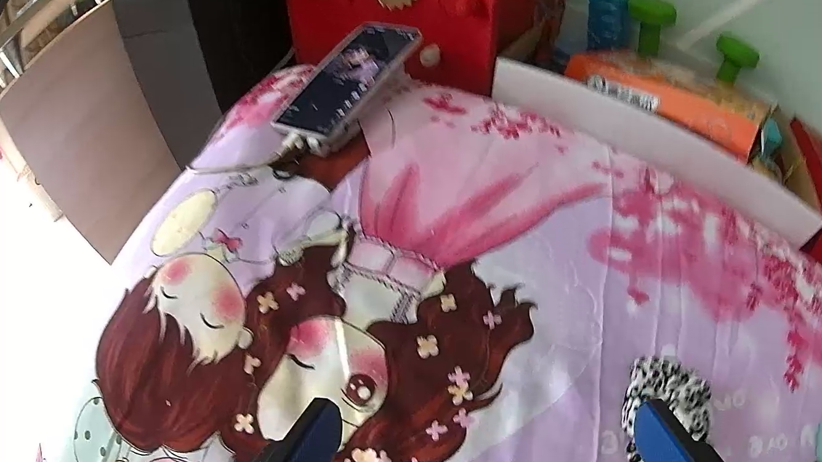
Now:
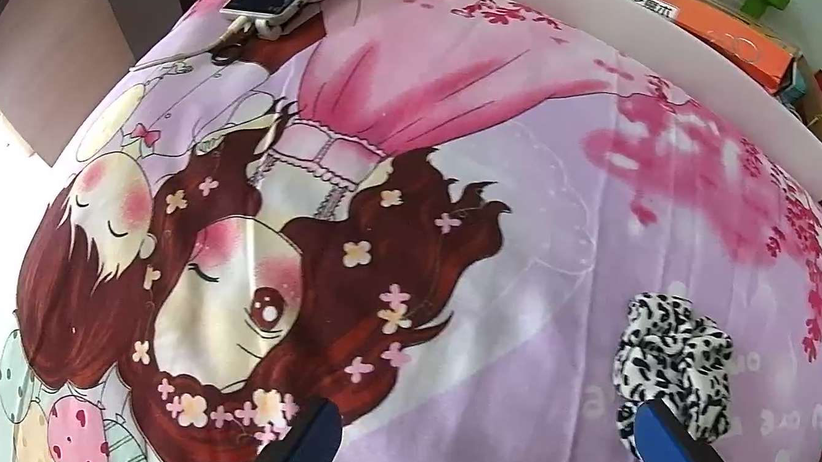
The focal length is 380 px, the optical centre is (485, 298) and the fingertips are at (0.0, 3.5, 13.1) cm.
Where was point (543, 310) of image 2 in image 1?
[566, 379]
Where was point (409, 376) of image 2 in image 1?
[474, 433]
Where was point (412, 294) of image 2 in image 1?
[471, 374]
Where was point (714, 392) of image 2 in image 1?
[695, 424]
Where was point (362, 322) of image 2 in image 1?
[436, 396]
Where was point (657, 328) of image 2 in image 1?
[651, 383]
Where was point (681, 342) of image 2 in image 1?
[669, 392]
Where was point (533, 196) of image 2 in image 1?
[553, 294]
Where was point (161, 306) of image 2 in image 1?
[263, 386]
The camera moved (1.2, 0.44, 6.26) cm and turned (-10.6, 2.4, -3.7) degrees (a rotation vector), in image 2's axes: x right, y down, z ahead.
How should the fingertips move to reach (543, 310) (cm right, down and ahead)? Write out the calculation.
In image 1: (566, 379)
Lens distortion: small
With the camera's turn undone = (566, 379) rotated by (10.6, -2.4, 3.7) degrees = (545, 312)
Shift in x = 545 - 543 = 2 px, too small to triangulate
Estimated depth ~ 16.6 cm
Right of the camera = (x - centre x) * depth / focal length = (543 - 485) * 16.6 / 380 = 2.5 cm
Down from the camera = (y - centre y) * depth / focal length = (310 - 298) * 16.6 / 380 = 0.5 cm
From the fingertips = (right, down, depth) - fingertips = (2.5, 0.5, 16.6) - (0.0, 3.5, 13.1) = (2.5, -3.0, 3.5) cm
Between the fingers? no
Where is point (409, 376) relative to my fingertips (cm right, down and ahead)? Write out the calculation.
In image 1: (474, 433)
Lens distortion: small
With the camera's turn undone = (474, 433) rotated by (10.6, -2.4, 3.7) degrees = (453, 357)
Shift in x = 453 - 409 = 44 px
Pixels from centre = 453 - 485 = -32 px
Depth = (focal length * move right - pixels from centre * move ahead) / shift = (380 * 1.2 - (-32) * 6.26) / 44 = (456 - (-200.32)) / 44 = 656.32 / 44 = 14.9 cm
Right of the camera ~ -3.1 cm
Down from the camera ~ 3.2 cm
From the fingertips = (right, down, depth) - fingertips = (-3.1, 3.2, 14.9) - (0.0, 3.5, 13.1) = (-3.1, -0.3, 1.8) cm
Between the fingers? no
